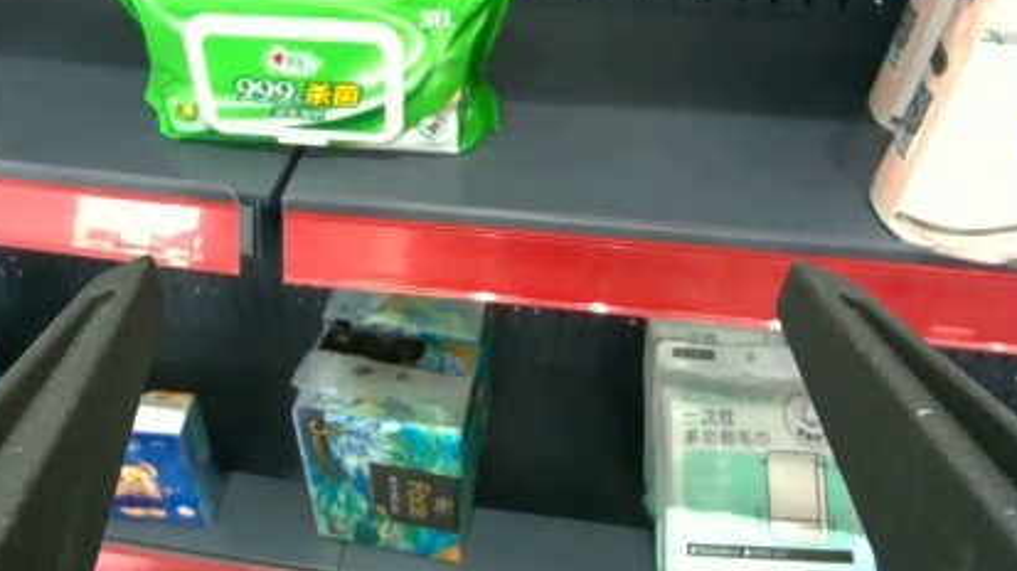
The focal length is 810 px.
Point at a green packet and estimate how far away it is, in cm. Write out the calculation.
Location: (321, 38)
Edge pixels: (143, 34), (490, 48)
Size in the image = sqrt((490 - 143)^2 + (48 - 34)^2) = 347 px
Physical size ≈ 18.5 cm
Distance = focal length * physical size / size in the image = 810 * 18.5 / 347 = 43.2 cm
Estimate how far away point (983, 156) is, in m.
0.37
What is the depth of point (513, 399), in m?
0.81
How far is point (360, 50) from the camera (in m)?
0.41
